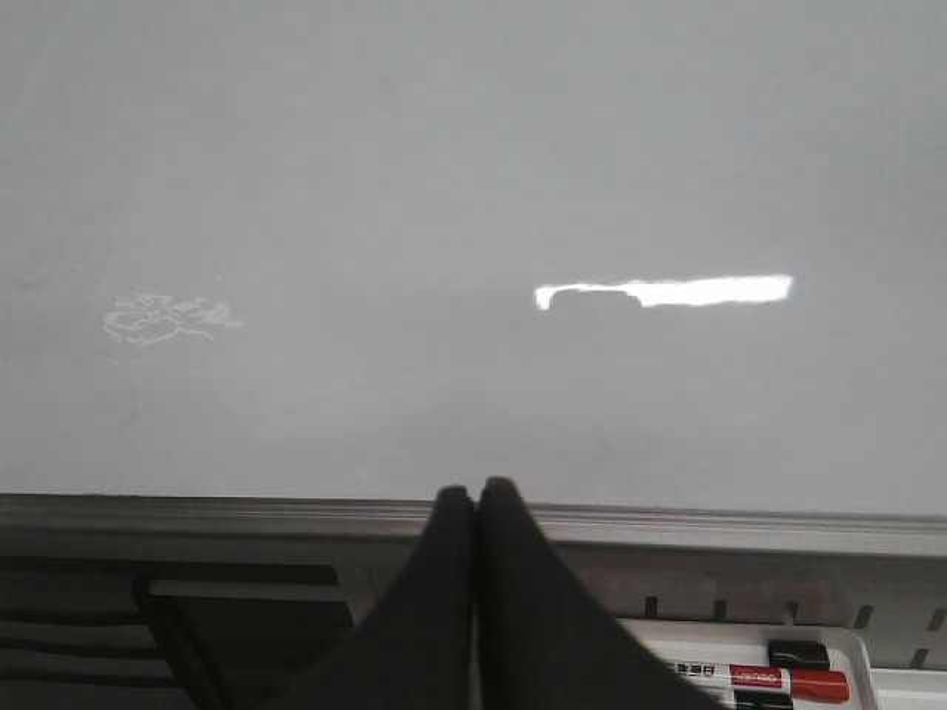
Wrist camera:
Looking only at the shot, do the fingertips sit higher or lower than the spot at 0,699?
Higher
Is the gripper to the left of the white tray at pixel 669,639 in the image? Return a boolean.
True
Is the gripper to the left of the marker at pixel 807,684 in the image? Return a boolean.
True
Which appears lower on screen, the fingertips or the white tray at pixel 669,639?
The white tray at pixel 669,639
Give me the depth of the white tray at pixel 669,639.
44.4 centimeters
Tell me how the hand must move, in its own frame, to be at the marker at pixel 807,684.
Right: 19.0 centimeters, down: 26.1 centimeters, forward: 22.1 centimeters
